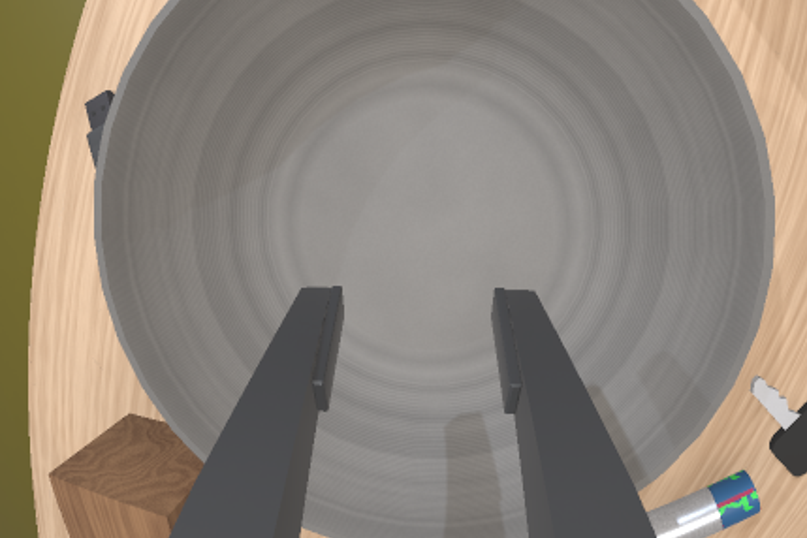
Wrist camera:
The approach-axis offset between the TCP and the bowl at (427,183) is 5 cm.
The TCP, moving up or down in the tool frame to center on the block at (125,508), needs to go 8 cm down.
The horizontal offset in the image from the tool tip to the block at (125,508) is 9 cm to the left.
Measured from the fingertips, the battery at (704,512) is 13 cm away.
